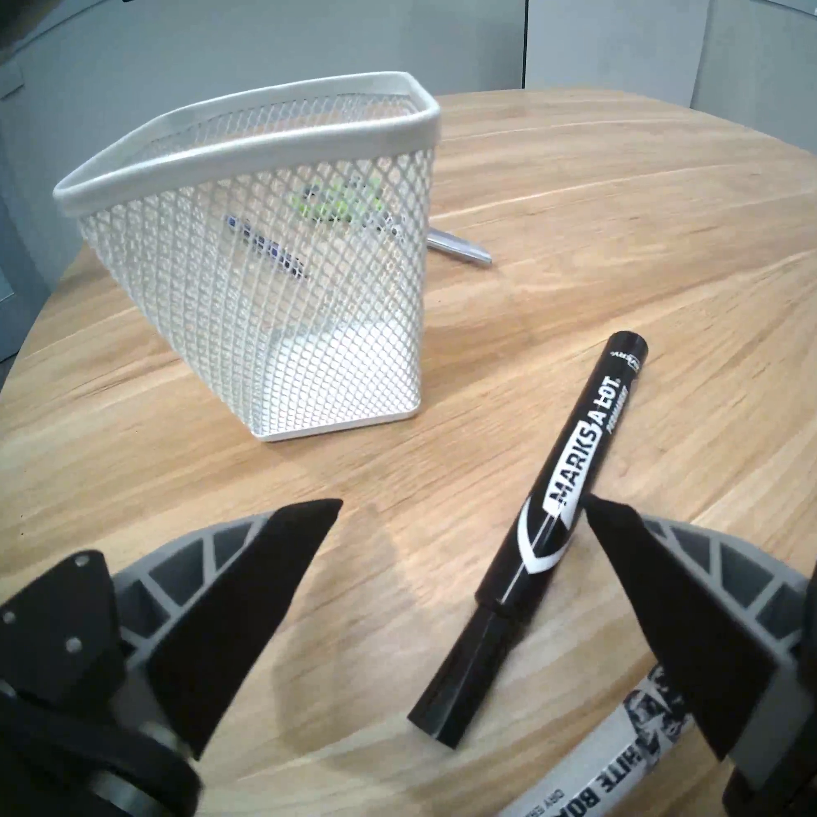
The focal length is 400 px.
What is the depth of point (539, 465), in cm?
15.2
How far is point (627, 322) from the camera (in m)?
0.21
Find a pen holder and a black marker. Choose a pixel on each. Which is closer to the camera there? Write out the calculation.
Pen holder: pixel (258, 219), depth ≈ 8.6 cm
Black marker: pixel (518, 577), depth ≈ 11.3 cm
Depths: 8.6 < 11.3
Closer: pen holder
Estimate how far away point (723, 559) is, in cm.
7.3
